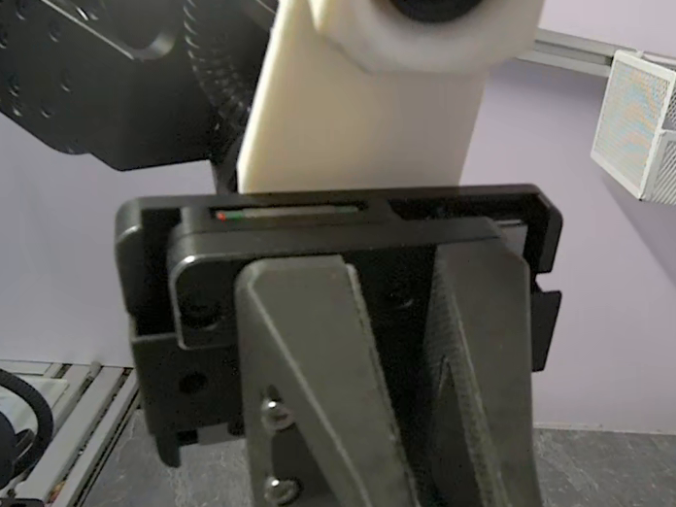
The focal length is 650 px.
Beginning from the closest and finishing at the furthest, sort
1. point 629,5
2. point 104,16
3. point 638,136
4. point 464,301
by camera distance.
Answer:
point 464,301 → point 104,16 → point 638,136 → point 629,5

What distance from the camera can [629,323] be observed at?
735 mm

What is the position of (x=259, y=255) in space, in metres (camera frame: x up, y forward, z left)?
(-0.001, 0.137, 0.014)

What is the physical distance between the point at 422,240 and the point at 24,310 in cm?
72.9

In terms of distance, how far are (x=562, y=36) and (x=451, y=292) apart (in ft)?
1.925

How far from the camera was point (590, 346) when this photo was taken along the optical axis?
2.433ft

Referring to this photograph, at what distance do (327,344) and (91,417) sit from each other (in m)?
0.622

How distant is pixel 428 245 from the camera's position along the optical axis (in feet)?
0.472

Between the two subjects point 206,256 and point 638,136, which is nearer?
point 206,256

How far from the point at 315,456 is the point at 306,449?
12 millimetres

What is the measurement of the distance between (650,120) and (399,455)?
510mm

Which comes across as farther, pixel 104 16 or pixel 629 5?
pixel 629 5

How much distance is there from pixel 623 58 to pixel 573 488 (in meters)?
0.397

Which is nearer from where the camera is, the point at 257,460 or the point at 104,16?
the point at 257,460

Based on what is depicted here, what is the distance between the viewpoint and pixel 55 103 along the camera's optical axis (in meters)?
0.232

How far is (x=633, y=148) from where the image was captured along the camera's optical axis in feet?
1.823

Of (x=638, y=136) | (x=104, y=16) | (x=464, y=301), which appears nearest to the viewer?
(x=464, y=301)

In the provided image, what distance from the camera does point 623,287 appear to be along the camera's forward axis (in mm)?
724

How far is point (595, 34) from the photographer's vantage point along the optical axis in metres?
0.659

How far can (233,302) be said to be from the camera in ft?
0.466

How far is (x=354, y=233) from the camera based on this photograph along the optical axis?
0.146 meters

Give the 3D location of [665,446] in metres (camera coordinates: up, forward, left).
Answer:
(-0.208, 0.686, -0.383)

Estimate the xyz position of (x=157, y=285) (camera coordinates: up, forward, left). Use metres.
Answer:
(-0.007, 0.155, 0.037)
